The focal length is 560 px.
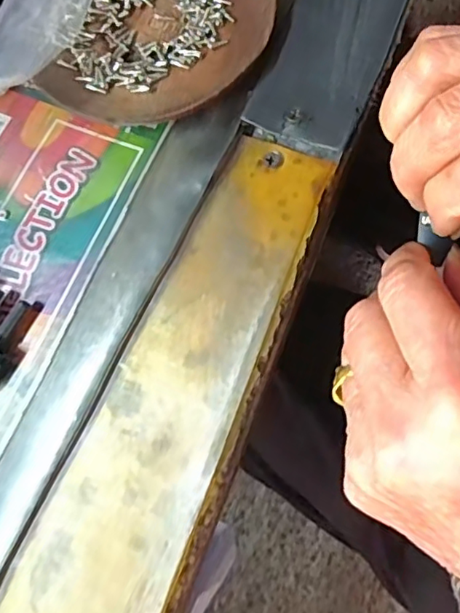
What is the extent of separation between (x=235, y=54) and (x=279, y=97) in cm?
2.8

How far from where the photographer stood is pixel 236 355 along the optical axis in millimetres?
232

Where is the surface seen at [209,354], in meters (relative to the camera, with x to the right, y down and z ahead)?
(-0.006, 0.015, 0.235)

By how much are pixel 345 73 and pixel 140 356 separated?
0.144m

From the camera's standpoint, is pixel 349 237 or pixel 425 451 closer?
pixel 425 451

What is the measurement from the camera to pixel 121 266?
24.6 cm

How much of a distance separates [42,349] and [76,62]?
12.4 centimetres

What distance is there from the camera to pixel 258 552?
2.832 ft

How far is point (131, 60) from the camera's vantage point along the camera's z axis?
0.812ft

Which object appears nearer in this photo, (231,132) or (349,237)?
(231,132)

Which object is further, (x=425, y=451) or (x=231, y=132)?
(x=231, y=132)

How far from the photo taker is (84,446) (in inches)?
9.50

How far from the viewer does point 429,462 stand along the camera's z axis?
0.490 feet

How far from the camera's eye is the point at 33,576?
242 millimetres

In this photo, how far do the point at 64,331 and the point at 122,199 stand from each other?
2.22 inches

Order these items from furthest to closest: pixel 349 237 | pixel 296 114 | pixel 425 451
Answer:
1. pixel 349 237
2. pixel 296 114
3. pixel 425 451

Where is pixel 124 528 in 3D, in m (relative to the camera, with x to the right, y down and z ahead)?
(-0.033, 0.073, 0.236)

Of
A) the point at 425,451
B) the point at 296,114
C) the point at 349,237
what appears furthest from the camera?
the point at 349,237

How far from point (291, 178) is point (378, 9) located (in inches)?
3.54

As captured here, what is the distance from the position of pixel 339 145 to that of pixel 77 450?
153 mm

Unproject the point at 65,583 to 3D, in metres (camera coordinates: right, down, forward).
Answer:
(-0.052, 0.089, 0.239)

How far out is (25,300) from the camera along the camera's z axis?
9.97 inches

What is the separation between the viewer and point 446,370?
14.6cm
